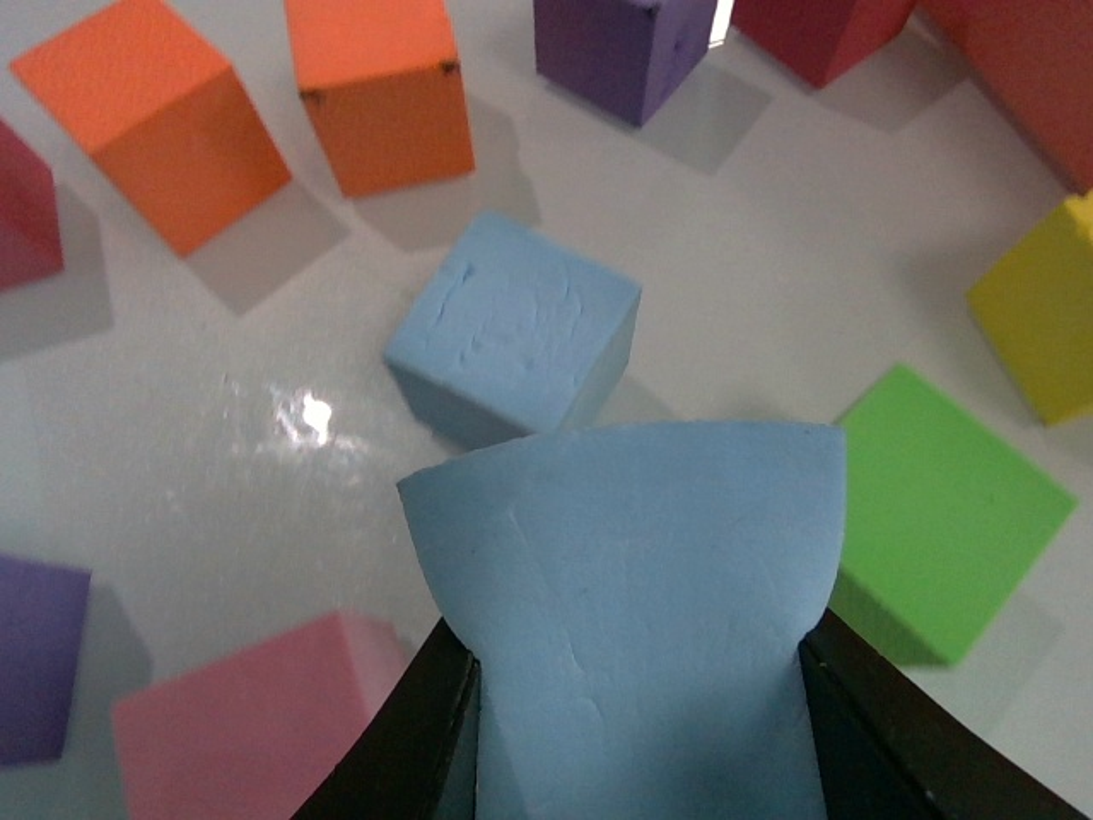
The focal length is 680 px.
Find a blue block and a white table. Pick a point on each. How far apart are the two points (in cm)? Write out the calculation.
Blue block: at (513, 333), depth ≈ 20.2 cm
White table: at (204, 477), depth ≈ 25.3 cm
Gap across the image ≈ 12.7 cm
Depth gap = 25.3 - 20.2 = 5.1 cm
Distance = √(gap across the image² + depth gap²) = √(12.7² + 5.1²) = 13.7 cm
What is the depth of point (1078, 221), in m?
0.22
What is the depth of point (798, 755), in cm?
8.0
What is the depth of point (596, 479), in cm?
8.6
